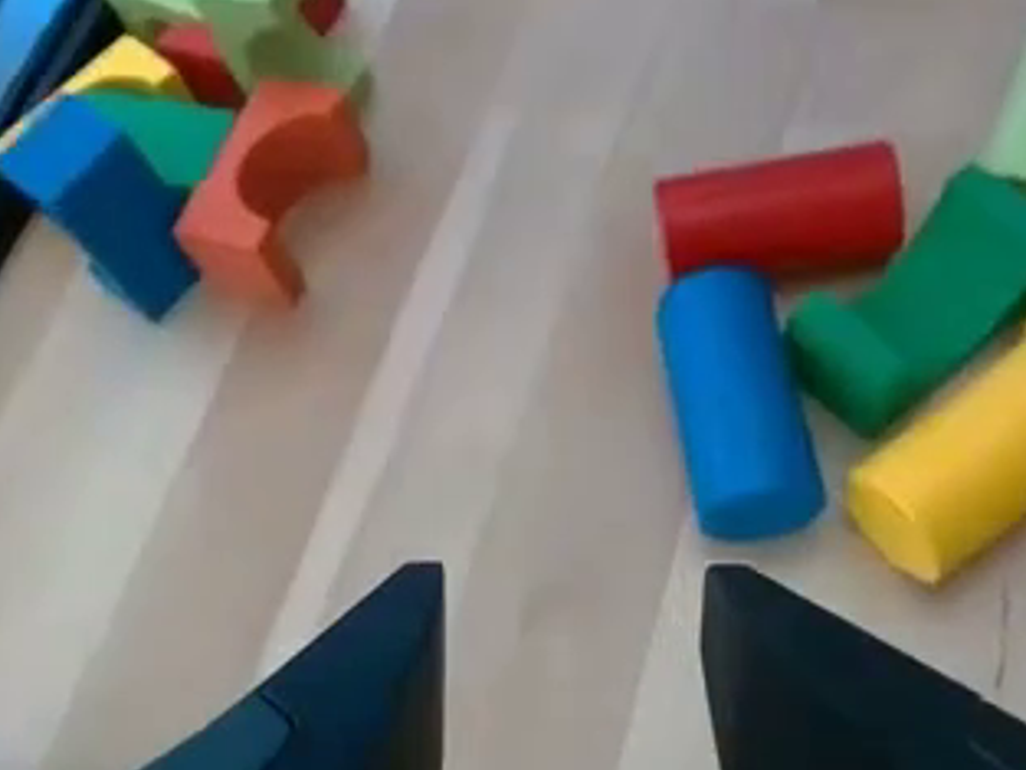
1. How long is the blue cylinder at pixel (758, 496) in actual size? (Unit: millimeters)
Probably 65 millimeters.
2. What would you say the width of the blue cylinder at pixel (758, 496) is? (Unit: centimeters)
Something like 2.8 centimeters.
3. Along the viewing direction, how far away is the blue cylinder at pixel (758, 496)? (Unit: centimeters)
23.3 centimeters from the camera.
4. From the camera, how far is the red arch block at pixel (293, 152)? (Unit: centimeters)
That's 32.3 centimeters.
